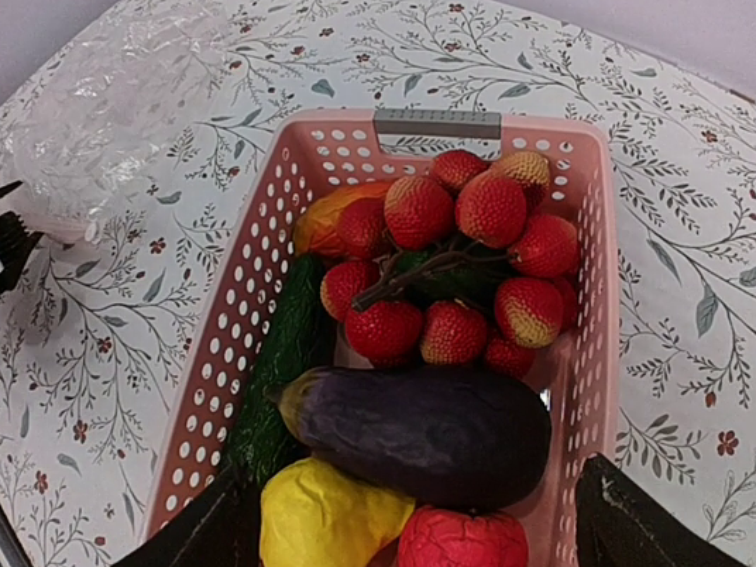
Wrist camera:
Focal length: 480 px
[request] Would at least one of these be false in the camera view: 'the cucumber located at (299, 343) is right of the gripper', 'the gripper is left of the cucumber'?
[reply] Yes.
[request] If the camera photo were rotated 180 degrees, which side of the eggplant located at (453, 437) would the cucumber appear on: right or left?
[reply] Right.
[request] With scissors working down from the picture's top, which of the cucumber or the eggplant do they reach first?
[reply] The cucumber.
